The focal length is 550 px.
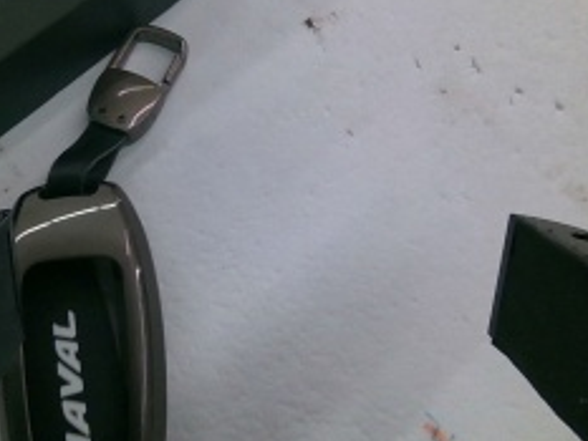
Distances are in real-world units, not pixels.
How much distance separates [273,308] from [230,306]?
0.040 feet

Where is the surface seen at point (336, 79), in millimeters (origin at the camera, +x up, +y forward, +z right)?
(48, 189, 14)

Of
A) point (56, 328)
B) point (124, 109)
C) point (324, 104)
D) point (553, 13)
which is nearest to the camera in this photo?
point (56, 328)

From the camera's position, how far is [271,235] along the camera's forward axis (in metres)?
0.165

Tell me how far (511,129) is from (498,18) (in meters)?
0.046

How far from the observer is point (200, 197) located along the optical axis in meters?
0.165

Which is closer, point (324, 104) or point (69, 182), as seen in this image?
point (69, 182)

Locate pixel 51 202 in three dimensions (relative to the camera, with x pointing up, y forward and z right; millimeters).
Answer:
(5, 137, -64)

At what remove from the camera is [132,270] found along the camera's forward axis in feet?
0.443

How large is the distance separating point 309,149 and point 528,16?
0.102 metres

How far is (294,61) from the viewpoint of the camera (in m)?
0.188

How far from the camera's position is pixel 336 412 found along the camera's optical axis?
0.153 metres

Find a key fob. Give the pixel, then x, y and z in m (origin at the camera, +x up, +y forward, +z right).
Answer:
(89, 343), at (-0.032, 0.134, -0.052)

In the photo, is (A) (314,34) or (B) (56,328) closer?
(B) (56,328)

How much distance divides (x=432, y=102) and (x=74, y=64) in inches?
4.67

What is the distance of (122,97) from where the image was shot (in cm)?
16.1

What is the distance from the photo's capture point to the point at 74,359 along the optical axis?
0.434 ft

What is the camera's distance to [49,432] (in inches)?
4.86
